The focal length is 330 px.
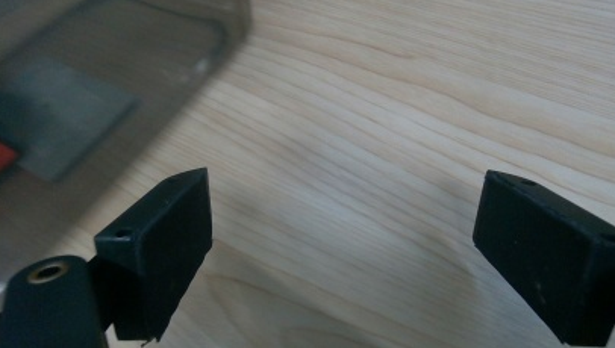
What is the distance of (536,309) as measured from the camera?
7.2cm

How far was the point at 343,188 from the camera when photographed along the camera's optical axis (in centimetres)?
12.3

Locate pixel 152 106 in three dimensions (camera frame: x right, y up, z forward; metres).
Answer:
(-0.072, 0.031, 0.153)

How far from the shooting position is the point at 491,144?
127 mm

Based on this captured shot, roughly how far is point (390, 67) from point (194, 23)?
11.1 cm

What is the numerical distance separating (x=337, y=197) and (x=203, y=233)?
0.170 ft

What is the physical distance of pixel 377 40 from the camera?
163mm

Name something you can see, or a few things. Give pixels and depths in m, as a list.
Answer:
- bin (103,65): 0.170 m

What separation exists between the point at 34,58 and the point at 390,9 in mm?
194

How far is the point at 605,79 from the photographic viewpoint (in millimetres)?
139

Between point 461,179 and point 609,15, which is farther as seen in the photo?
point 609,15

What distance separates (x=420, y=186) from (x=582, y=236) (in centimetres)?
6.1

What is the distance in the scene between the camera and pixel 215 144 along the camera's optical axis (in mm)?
138

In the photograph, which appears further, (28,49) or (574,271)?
(28,49)

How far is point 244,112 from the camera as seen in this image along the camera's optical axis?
5.74 inches

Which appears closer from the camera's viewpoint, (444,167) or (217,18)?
(444,167)

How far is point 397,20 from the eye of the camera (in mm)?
170

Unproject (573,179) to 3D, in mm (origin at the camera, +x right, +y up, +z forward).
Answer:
(96, -2, 117)
